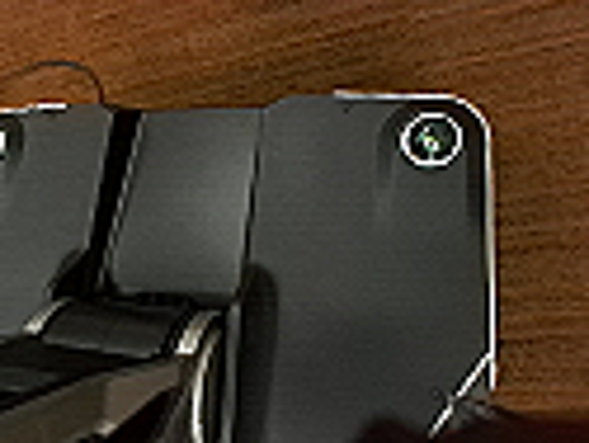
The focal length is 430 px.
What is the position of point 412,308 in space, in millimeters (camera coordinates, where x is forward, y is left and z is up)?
(402, -108, -81)

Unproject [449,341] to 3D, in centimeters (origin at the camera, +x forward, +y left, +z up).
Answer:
(39.4, -13.9, -10.8)

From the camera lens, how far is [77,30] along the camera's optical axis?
0.834 metres

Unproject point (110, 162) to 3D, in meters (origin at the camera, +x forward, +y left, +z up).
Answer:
(0.501, 0.223, 0.072)

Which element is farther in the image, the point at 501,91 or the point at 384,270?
the point at 501,91

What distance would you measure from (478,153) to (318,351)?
0.791 ft

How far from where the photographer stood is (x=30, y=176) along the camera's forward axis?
0.508 metres

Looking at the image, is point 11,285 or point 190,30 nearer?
point 11,285

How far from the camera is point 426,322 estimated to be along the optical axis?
1.306 ft

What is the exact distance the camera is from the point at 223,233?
0.478 metres

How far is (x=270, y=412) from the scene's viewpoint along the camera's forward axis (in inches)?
15.09

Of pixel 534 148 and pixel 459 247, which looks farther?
pixel 534 148

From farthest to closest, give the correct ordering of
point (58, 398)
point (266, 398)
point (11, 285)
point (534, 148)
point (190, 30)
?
point (190, 30) → point (534, 148) → point (11, 285) → point (266, 398) → point (58, 398)

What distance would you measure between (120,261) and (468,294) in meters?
0.376

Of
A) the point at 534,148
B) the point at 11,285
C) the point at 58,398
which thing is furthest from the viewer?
the point at 534,148

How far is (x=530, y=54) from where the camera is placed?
0.667 meters

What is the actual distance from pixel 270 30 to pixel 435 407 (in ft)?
2.141

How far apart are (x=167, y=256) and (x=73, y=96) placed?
0.532 m

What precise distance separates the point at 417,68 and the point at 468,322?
0.459 m

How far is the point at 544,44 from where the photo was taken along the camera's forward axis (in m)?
0.664

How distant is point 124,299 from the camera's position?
0.465 meters

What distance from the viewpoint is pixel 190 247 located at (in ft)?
1.575

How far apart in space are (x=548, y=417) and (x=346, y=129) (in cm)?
47.8
